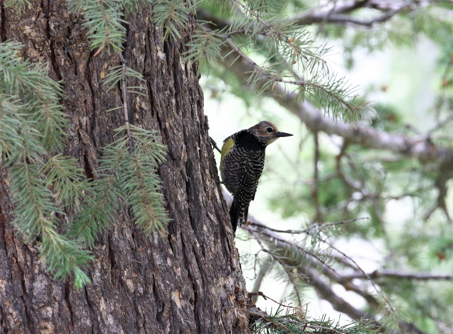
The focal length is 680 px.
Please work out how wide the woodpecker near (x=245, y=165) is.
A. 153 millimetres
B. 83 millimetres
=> B.
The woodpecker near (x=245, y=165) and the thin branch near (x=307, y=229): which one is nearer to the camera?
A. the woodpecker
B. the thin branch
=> B.
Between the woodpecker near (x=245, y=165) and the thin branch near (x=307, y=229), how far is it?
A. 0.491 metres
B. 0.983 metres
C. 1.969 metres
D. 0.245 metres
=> D.
